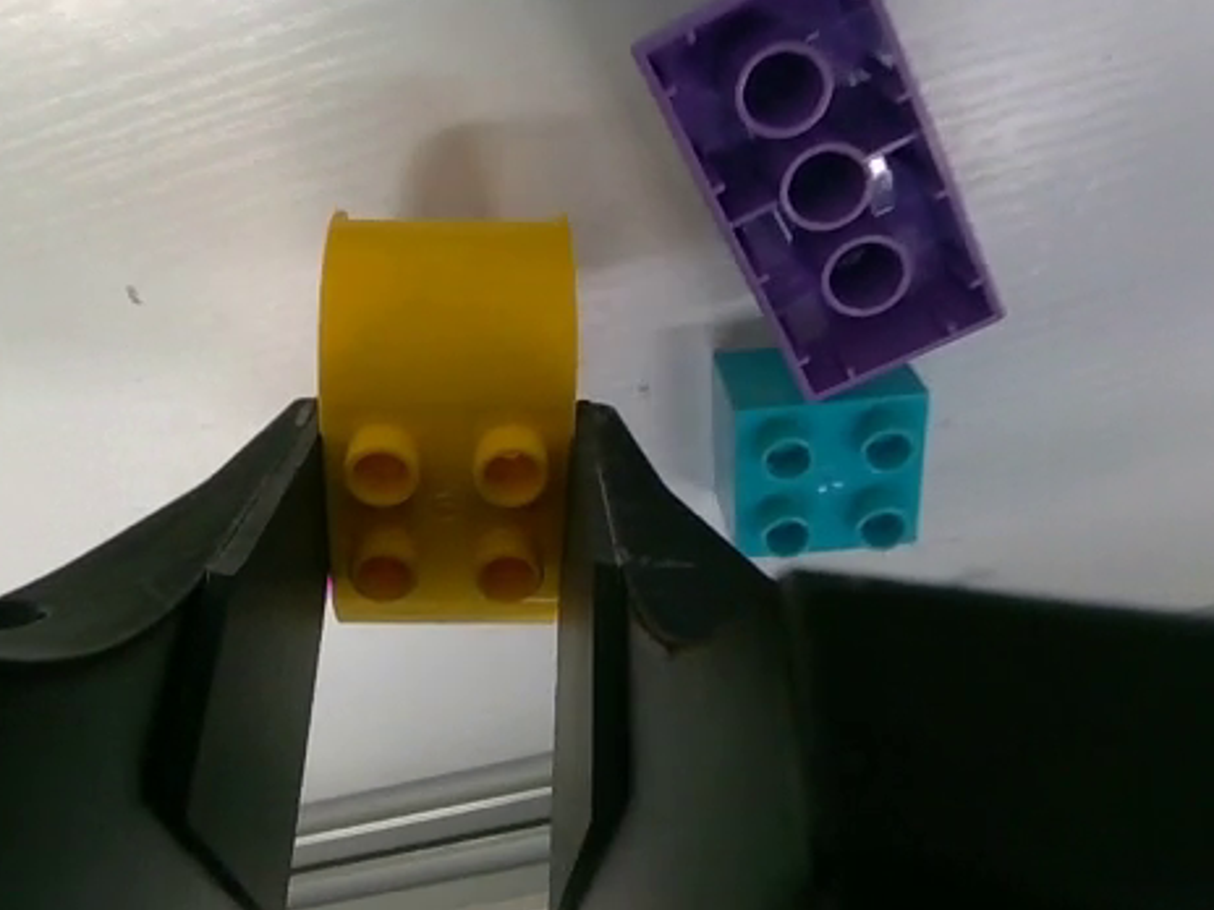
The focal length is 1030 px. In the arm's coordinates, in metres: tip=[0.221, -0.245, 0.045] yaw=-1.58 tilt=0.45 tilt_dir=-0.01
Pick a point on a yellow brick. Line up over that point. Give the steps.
Yellow brick: pixel (448, 320)
Going straight down, the gripper lands at: (421, 430)
Gap right in the image ~ 0.004 m
Gap up in the image ~ 0.024 m
Image right, in the arm's axes = (cos(yaw), sin(yaw)) = (cos(-1.58), sin(-1.58)) = (-0.009, -1.000)
Image up, in the arm's axes = (-sin(yaw), cos(yaw)) = (1.000, -0.009)
Move = gap right * image right + gap up * image up = 0.004 * (-0.009, -1.000) + 0.024 * (1.000, -0.009) = (0.024, -0.004) m
Target = tip + move = (0.221, -0.245) + (0.024, -0.004) = (0.245, -0.249) m
Length of the move = sqrt(0.024**2 + (-0.004)**2) = 0.024 m
Lined up before moving (within 0.02 m)? 0.024 >= 0.02, so no
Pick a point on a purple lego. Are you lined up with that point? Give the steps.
Purple lego: pixel (786, 90)
Going straight down, the gripper lands at: (421, 430)
Gap right in the image ~ 0.051 m
Gap up in the image ~ 0.047 m
Image right, in the arm's axes = (cos(yaw), sin(yaw)) = (cos(-1.58), sin(-1.58)) = (-0.009, -1.000)
Image up, in the arm's axes = (-sin(yaw), cos(yaw)) = (1.000, -0.009)
Move = gap right * image right + gap up * image up = 0.051 * (-0.009, -1.000) + 0.047 * (1.000, -0.009) = (0.047, -0.051) m
Target = tip + move = (0.221, -0.245) + (0.047, -0.051) = (0.268, -0.296) m
Length of the move = sqrt(0.047**2 + (-0.051)**2) = 0.069 m
Lined up (within 0.02 m)? 0.069 >= 0.02, so no
